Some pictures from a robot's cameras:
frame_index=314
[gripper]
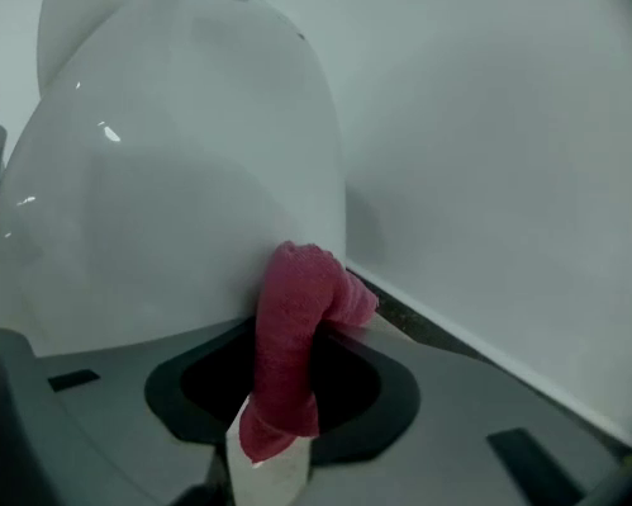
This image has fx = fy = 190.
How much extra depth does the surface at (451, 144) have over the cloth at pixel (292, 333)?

I'd say 11.6 centimeters.

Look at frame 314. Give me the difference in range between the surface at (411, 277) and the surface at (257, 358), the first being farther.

By about 28.9 centimeters.

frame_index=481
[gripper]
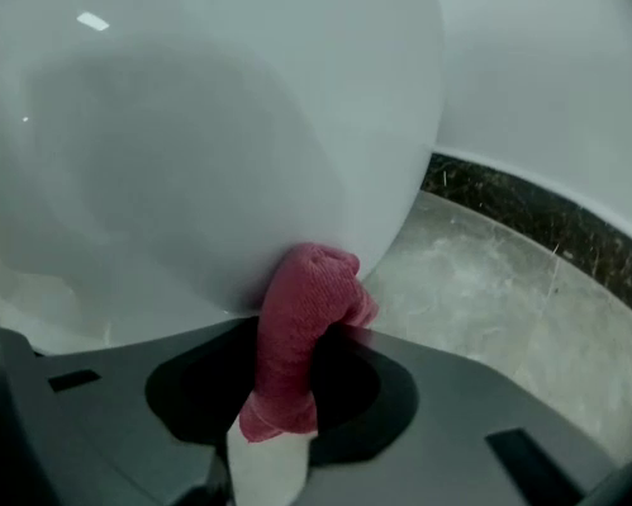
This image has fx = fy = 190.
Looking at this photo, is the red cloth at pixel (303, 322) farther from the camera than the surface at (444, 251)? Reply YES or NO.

NO.

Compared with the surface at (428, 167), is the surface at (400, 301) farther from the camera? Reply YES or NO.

NO.

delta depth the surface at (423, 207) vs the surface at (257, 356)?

The surface at (423, 207) sits 28.4 centimeters further back.

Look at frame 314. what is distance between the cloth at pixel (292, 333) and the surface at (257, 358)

Close to 2.3 centimeters.

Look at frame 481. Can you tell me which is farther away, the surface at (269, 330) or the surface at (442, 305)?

The farther one is the surface at (442, 305).

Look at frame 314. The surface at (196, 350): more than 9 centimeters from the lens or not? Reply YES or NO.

NO.

